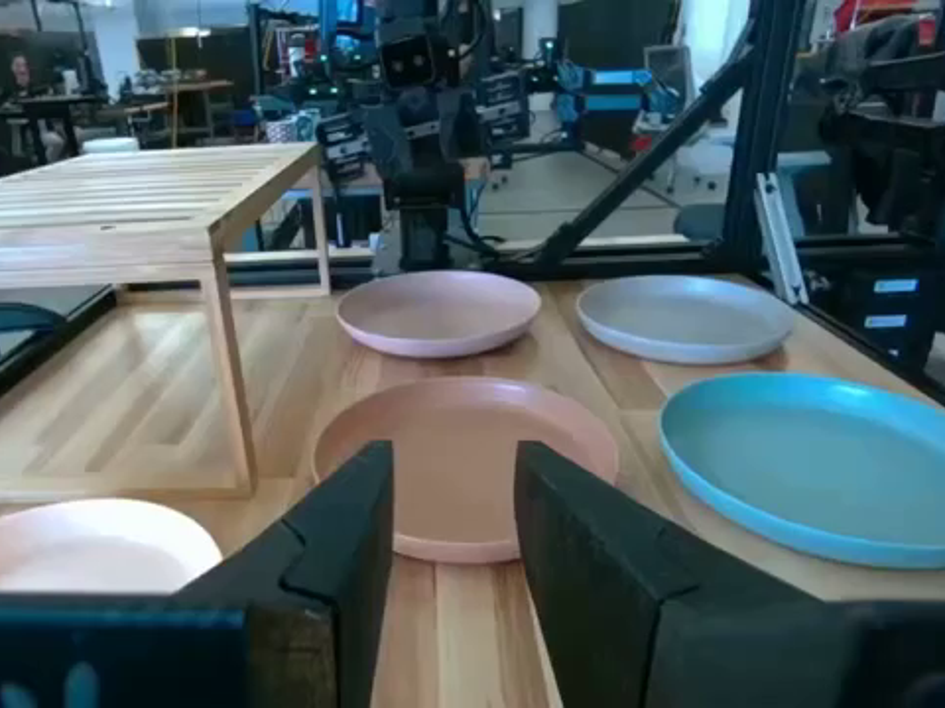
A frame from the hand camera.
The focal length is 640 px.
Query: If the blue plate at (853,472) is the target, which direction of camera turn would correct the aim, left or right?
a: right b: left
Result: a
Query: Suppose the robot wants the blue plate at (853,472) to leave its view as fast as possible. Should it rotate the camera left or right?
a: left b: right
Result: a
